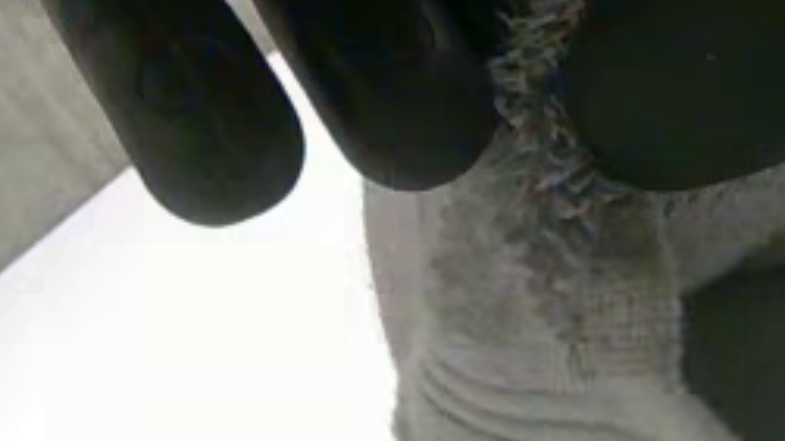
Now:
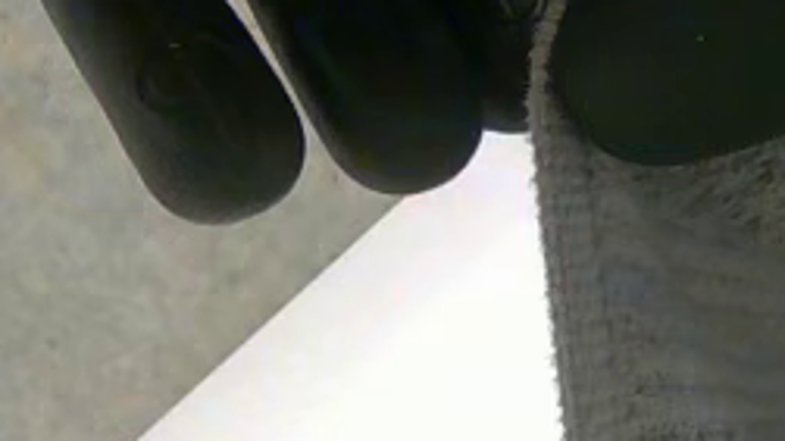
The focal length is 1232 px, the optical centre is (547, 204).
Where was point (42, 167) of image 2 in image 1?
out of view
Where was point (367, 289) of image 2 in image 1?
out of view
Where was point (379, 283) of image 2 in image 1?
out of view
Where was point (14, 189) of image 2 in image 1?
out of view
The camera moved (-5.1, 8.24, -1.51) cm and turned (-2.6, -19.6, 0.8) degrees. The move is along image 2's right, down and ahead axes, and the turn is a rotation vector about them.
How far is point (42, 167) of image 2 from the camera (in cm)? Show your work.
Match in image 1: out of view, so can't triangulate
Depth ≈ 61.4 cm
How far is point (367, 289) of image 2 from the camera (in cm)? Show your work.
Match in image 1: out of view, so can't triangulate
Depth ≈ 59.8 cm
